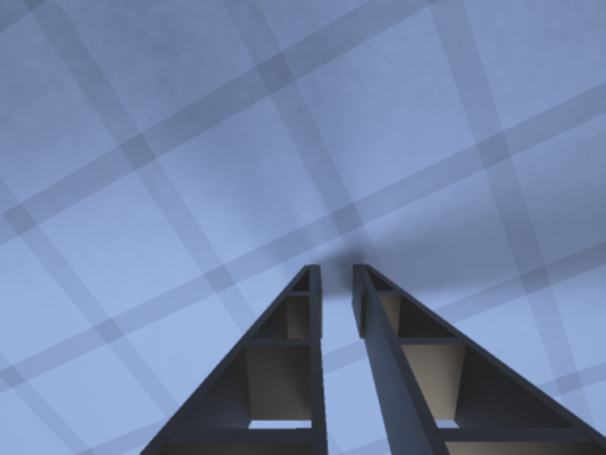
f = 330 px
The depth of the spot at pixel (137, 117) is 11 cm.
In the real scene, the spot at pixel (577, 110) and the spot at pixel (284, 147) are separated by 9 cm, point to point.
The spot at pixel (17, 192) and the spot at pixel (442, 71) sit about 15 cm from each other.
